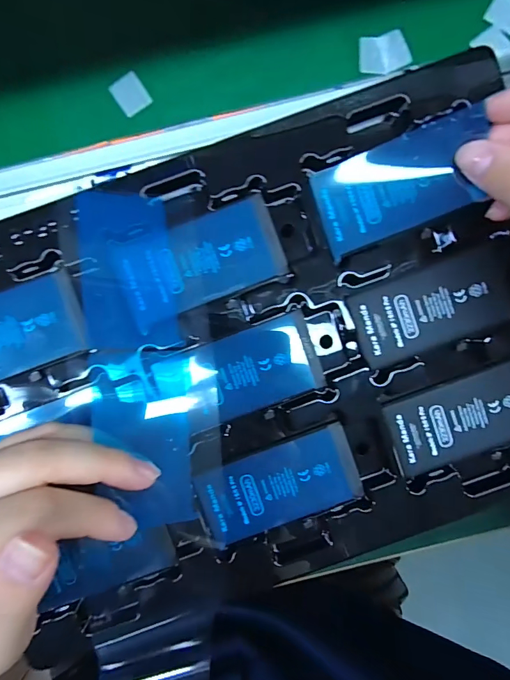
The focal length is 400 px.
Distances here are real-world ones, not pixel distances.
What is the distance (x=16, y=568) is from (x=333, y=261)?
19.0cm

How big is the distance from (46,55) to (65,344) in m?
0.239

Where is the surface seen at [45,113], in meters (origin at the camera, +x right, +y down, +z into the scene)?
(-0.161, -0.170, 0.308)

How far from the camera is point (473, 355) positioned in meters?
0.223

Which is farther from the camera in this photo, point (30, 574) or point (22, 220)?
point (22, 220)

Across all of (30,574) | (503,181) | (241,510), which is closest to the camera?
(30,574)

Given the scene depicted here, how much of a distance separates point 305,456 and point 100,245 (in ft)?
0.506

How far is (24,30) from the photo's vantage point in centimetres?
29.2

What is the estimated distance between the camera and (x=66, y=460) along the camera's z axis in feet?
0.465

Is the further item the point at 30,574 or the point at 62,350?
the point at 62,350

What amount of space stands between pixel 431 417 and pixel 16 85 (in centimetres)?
36.2

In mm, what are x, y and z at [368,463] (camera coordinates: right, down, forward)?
(63, 71, 225)

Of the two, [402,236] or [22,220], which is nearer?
[22,220]

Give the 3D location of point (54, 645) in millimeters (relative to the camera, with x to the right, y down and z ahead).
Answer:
(-107, 163, 190)

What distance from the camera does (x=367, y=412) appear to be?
0.694 ft

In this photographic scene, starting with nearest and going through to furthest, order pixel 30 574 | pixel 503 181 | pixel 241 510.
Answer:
1. pixel 30 574
2. pixel 503 181
3. pixel 241 510

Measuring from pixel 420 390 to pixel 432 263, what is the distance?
0.223 ft

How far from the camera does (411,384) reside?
21.7 cm

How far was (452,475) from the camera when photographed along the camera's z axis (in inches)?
8.50

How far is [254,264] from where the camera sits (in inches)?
8.38

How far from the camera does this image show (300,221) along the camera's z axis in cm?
21.8

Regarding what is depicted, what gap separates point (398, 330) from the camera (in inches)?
8.65
